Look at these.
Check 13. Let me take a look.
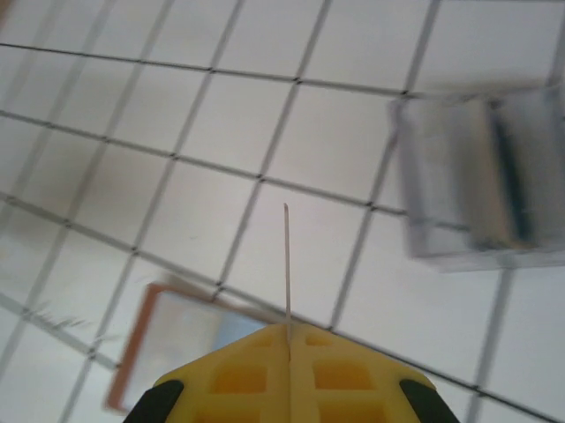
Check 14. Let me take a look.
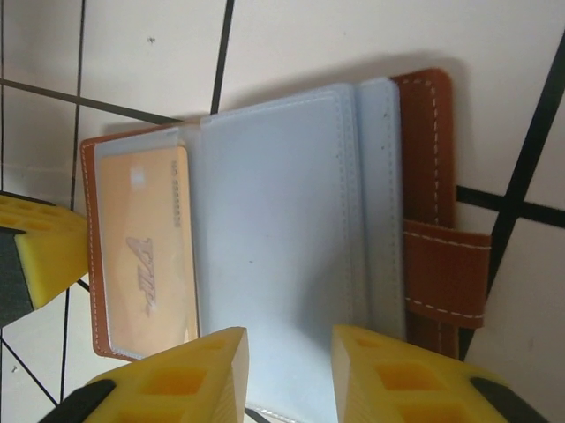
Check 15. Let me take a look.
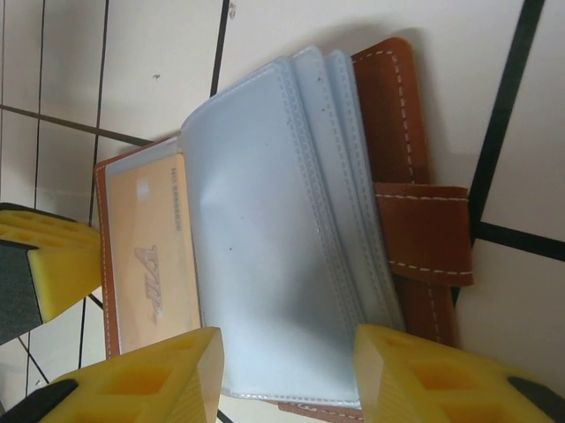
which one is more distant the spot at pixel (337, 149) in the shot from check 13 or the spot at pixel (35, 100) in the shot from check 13 spot at pixel (35, 100) in the shot from check 13
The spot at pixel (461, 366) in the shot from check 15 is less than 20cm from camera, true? Yes.
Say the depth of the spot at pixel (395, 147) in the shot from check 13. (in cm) 27.8
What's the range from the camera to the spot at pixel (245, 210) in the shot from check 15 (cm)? 10.7
